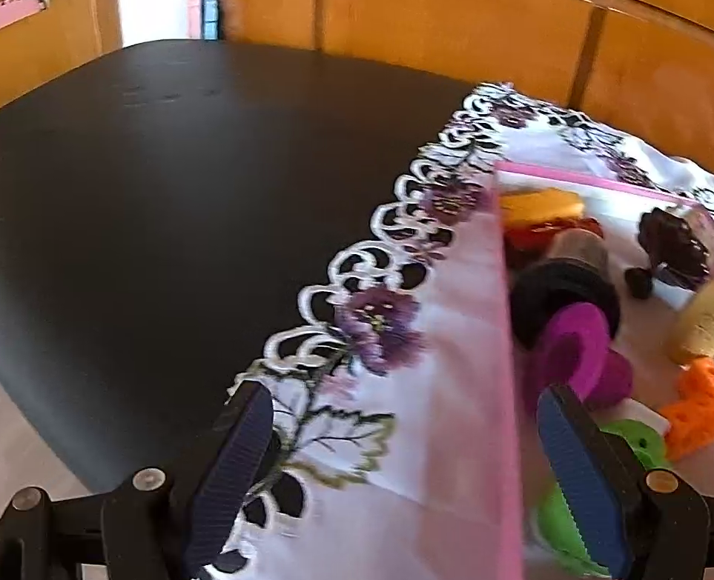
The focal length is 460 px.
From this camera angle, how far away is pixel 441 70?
0.546m

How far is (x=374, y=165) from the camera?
0.352m

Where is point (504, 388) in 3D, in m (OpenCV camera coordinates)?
(0.060, 0.041, 0.179)

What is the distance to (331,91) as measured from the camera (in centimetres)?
46.9

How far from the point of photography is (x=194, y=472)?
78mm

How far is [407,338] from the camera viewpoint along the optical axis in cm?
22.9

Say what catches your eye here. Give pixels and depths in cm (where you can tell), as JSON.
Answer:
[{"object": "pink box", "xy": [514, 415]}, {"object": "black table", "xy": [148, 193], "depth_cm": 32.4}, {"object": "cloth", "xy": [378, 341], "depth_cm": 22.7}, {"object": "purple ring", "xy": [571, 341]}, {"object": "orange block", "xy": [701, 408], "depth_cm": 16.9}]

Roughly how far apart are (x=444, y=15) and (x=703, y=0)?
327 millimetres

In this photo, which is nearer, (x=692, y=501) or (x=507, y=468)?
(x=692, y=501)

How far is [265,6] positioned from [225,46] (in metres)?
0.090

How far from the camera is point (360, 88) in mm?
476

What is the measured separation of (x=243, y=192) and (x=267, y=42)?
0.472 metres

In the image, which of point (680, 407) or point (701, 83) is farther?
point (701, 83)

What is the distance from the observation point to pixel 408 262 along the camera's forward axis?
270mm

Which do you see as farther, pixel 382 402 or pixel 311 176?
pixel 311 176

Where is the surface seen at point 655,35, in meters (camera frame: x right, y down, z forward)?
(0.336, -0.292, 0.378)

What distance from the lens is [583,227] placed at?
25.4cm

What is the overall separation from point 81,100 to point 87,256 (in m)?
0.353
